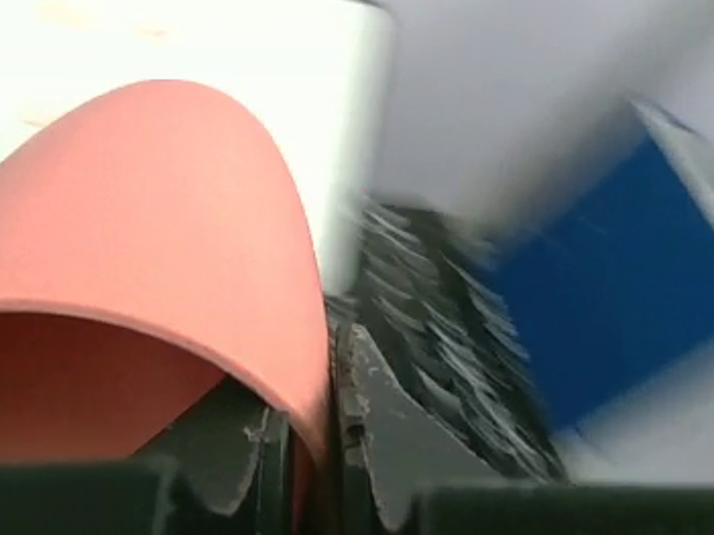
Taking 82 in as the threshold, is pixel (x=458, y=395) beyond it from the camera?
No
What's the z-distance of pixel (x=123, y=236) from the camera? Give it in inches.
About 4.0 in
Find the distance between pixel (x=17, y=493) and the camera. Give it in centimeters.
About 3.4 cm
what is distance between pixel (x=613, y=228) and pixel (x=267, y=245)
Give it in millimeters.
About 810 mm
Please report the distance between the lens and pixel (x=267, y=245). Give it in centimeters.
About 12.2 cm
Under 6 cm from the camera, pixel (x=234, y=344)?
No
